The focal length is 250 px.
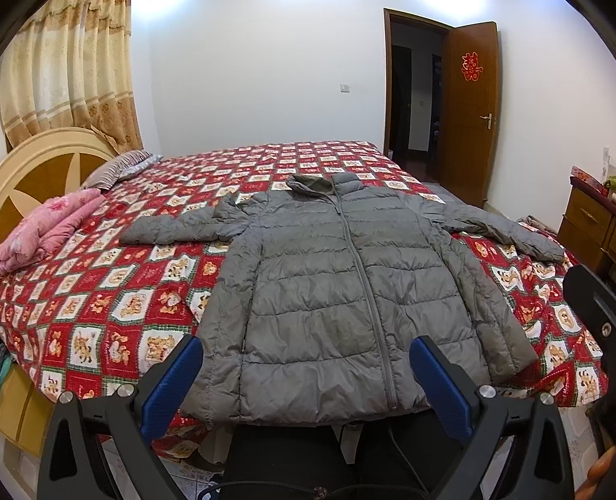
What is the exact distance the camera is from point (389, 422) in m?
0.240

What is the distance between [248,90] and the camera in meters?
1.907

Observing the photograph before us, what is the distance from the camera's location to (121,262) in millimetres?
455

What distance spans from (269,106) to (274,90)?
0.166 m

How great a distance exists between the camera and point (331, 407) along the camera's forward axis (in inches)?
9.25

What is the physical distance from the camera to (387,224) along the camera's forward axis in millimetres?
499

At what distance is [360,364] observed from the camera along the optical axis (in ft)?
0.869

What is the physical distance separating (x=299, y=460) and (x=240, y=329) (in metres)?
0.183

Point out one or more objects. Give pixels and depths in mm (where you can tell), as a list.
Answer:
- grey puffer jacket (335,294): 339 mm
- headboard (23,181)
- bed (112,310): 322 mm
- striped pillow (121,169): 1174 mm
- folded pink blanket (46,233)

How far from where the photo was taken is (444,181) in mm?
2495

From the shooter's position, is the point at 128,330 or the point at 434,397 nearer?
the point at 434,397

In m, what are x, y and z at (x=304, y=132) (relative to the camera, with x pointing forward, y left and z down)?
(2.189, 0.032, -1.121)

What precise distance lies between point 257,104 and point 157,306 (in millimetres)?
2211

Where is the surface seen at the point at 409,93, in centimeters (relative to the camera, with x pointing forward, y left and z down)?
(299.6, -153.9, -240.1)

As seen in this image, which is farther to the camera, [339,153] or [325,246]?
[339,153]

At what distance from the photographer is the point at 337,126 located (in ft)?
7.165

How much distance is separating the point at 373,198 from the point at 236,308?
1.506 ft

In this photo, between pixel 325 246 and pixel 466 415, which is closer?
pixel 466 415
